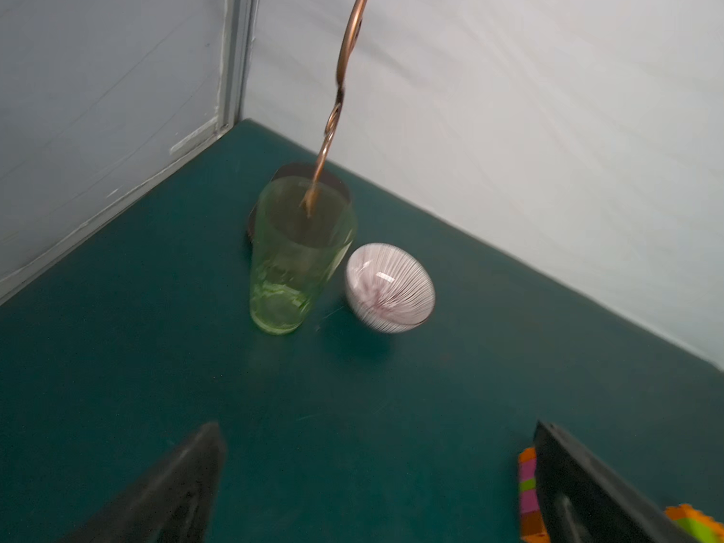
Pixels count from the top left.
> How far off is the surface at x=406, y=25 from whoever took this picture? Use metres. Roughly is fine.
0.40 metres.
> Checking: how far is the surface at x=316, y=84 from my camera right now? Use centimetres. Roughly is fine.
47 centimetres.
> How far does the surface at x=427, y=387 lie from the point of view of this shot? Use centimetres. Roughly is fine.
36 centimetres.
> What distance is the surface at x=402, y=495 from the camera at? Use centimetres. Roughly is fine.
29 centimetres.
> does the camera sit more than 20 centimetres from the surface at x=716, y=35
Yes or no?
Yes.
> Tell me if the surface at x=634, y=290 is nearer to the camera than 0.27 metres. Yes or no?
No.
